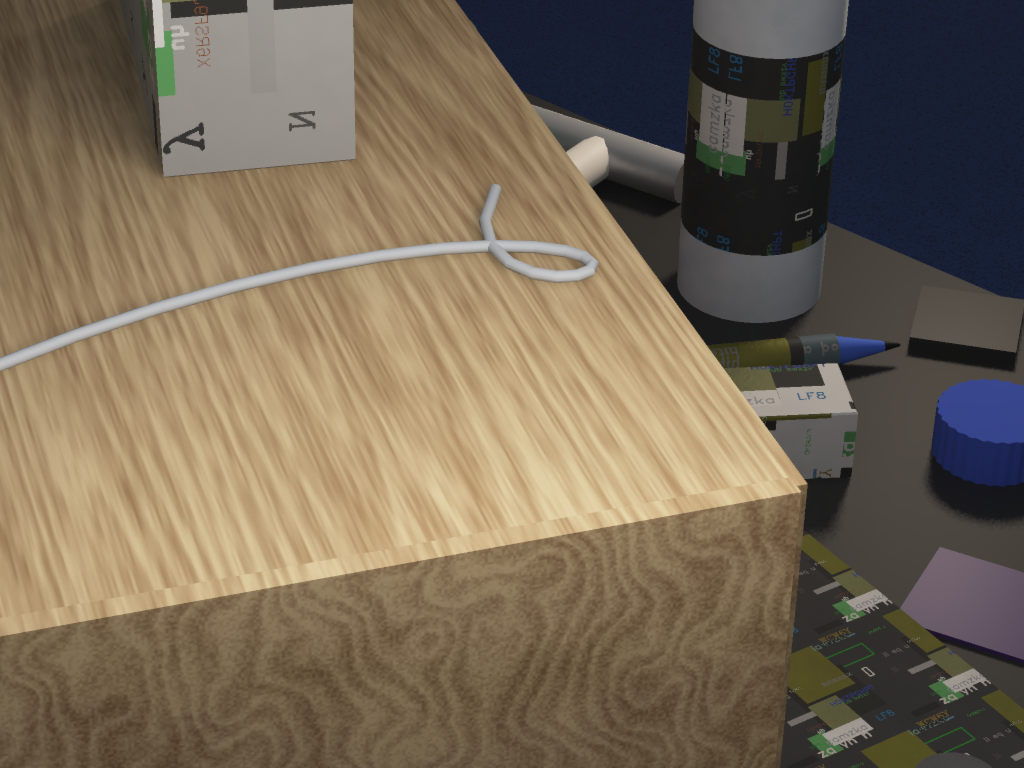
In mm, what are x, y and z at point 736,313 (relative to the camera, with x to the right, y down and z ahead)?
(116, -36, 1312)

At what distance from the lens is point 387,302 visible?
76.2 centimetres

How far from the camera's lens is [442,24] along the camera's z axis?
92.7 centimetres

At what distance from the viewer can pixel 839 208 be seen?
9.368ft

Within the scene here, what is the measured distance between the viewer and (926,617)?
1106mm

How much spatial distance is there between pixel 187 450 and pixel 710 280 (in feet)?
2.13

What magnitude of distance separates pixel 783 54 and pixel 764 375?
15.9 cm

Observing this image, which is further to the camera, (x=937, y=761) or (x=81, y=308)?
(x=937, y=761)

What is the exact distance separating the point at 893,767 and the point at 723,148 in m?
0.38

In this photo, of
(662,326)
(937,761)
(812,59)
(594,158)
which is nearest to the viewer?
(662,326)

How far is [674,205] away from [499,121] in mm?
564

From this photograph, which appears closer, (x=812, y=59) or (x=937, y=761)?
(x=937, y=761)

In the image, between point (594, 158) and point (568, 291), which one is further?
point (594, 158)

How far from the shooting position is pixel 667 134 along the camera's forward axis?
300.0 centimetres

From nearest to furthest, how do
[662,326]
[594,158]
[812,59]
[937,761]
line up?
[662,326] → [937,761] → [812,59] → [594,158]

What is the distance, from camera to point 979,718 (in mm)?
1035

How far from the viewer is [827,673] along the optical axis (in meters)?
1.06

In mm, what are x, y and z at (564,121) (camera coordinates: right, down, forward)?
(30, -149, 1444)

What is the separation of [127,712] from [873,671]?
1.576 ft

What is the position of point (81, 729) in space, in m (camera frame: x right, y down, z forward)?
(-0.110, 0.088, 0.647)

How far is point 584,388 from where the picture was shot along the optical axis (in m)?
0.72

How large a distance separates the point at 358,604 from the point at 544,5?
2.70 meters

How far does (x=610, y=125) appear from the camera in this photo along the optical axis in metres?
3.02
